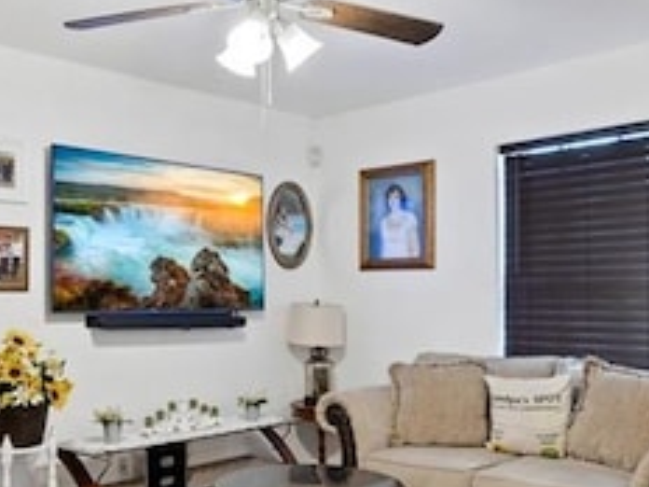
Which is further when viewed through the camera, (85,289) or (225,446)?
(225,446)

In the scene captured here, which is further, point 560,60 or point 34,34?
point 560,60

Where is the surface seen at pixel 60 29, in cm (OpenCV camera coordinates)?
(-118, -94, 343)

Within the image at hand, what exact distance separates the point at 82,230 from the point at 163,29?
1088mm

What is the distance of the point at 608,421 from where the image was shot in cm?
349

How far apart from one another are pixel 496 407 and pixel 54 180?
2385 mm

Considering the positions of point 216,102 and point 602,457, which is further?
point 216,102

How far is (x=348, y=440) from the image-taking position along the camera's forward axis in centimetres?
381

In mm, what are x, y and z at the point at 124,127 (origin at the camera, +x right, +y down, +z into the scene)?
(-1084, -611, 4171)

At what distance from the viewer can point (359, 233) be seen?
5.05m

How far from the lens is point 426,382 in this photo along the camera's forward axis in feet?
13.1

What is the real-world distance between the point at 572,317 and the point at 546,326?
136 mm

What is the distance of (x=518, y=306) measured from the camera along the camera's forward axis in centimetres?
444

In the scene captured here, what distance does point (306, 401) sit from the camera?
15.9 feet

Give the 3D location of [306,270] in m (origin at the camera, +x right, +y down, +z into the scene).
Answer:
(-0.15, 0.19, 5.22)

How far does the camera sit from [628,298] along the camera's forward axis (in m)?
4.13

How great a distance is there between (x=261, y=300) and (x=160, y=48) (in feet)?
5.72

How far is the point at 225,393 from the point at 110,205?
136cm

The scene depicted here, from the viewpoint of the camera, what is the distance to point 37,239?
372cm

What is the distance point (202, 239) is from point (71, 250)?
89 centimetres

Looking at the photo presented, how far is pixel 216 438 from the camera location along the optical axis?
167 inches
